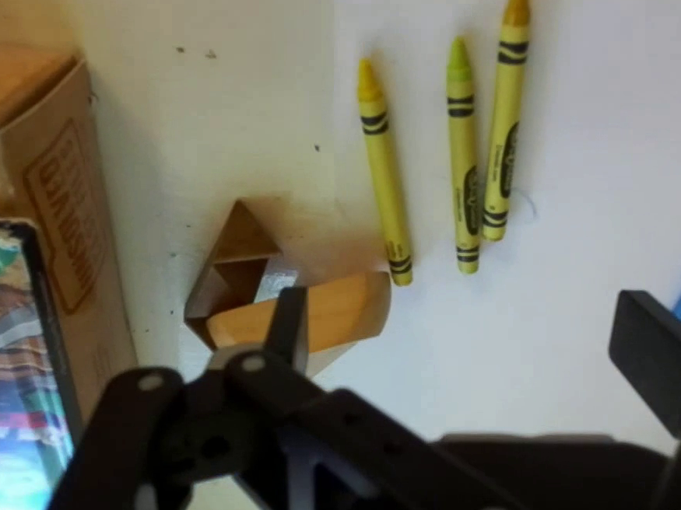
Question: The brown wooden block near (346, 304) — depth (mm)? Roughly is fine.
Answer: 206mm.

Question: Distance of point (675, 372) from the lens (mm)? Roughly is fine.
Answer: 128mm.

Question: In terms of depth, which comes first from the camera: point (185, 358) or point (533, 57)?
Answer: Point (533, 57).

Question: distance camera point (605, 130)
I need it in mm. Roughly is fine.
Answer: 193mm.

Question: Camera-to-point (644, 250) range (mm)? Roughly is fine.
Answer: 225mm.

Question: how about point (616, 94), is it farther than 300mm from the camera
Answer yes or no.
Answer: No.

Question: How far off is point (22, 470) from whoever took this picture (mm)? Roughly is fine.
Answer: 211mm.

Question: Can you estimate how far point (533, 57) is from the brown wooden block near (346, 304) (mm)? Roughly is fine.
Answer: 103mm.

